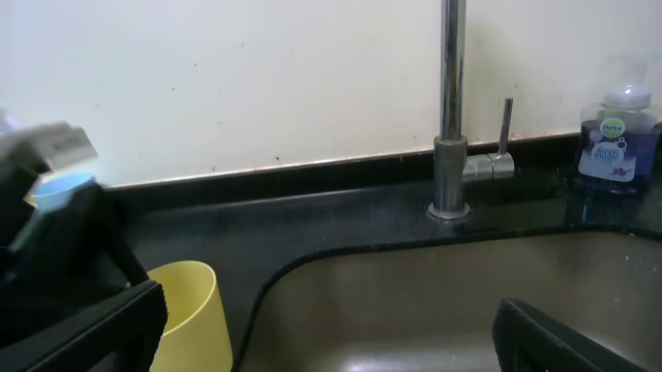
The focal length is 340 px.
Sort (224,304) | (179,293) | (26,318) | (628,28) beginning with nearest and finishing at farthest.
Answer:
(26,318), (179,293), (224,304), (628,28)

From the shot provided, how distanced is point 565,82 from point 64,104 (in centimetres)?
70.0

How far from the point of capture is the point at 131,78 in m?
0.463

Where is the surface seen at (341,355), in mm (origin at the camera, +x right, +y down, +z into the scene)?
(10, 138, 279)

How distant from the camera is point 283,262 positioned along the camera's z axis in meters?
0.369

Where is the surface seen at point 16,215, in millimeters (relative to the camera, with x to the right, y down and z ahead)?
(-160, 13, 171)

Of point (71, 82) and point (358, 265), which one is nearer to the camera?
point (358, 265)

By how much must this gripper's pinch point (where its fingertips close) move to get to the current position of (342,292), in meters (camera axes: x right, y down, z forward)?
(0.013, 0.067, 0.233)

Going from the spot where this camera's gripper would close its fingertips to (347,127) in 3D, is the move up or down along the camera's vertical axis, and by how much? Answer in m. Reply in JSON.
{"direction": "up", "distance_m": 0.123}

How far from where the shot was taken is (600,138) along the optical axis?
402 millimetres

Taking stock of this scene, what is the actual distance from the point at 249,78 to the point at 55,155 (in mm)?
283

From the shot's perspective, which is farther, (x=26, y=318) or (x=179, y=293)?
(x=179, y=293)

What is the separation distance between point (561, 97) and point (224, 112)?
0.468m

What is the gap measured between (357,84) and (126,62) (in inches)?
12.32

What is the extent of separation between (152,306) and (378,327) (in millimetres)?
244

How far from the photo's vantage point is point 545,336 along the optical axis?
0.250 ft

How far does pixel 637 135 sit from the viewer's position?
383 millimetres

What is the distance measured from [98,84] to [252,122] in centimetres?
21.8

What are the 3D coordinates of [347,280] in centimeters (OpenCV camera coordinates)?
(1.8, 9.2, 34.1)

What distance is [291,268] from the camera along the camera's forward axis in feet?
1.158

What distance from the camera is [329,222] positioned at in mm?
435

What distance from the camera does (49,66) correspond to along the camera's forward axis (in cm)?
46.0

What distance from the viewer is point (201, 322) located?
0.216 metres

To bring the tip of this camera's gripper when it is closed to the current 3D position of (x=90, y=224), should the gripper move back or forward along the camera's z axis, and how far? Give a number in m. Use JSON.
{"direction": "forward", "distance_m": 0.092}

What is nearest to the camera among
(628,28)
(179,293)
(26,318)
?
(26,318)

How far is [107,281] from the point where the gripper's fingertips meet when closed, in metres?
0.159

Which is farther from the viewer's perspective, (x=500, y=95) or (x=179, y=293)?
(x=500, y=95)
